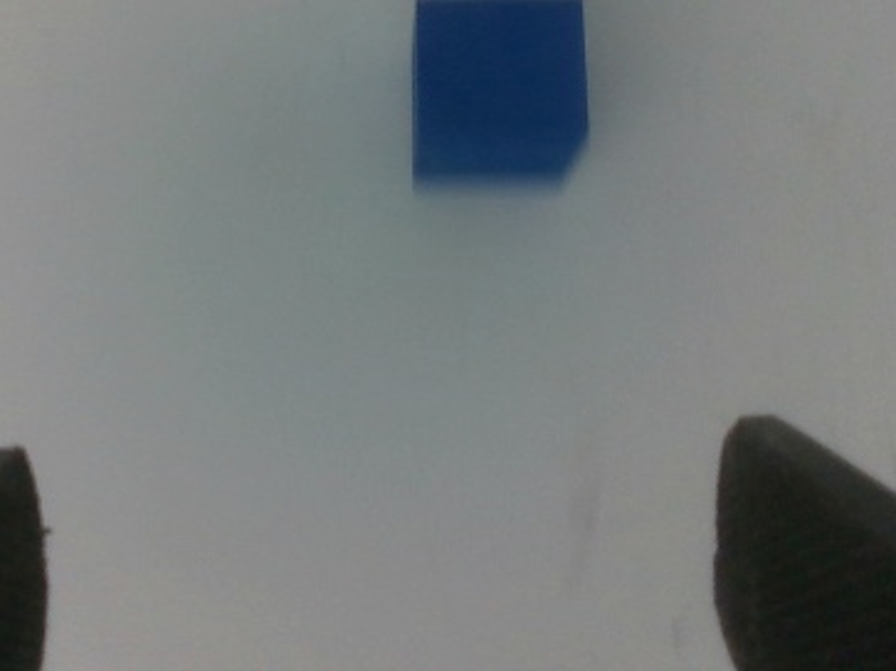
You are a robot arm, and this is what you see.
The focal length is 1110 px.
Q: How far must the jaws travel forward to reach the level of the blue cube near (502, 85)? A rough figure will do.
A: 20 centimetres
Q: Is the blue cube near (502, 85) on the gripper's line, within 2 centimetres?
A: nope
